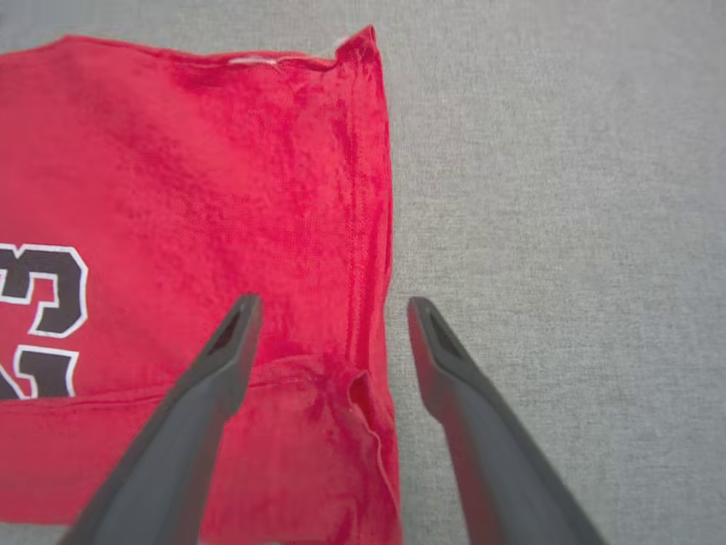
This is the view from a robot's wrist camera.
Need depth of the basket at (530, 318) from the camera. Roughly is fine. The camera can't see the basket from here.
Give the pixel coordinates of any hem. (370, 197)
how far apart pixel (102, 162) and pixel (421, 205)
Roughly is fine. Approx. 171 millimeters
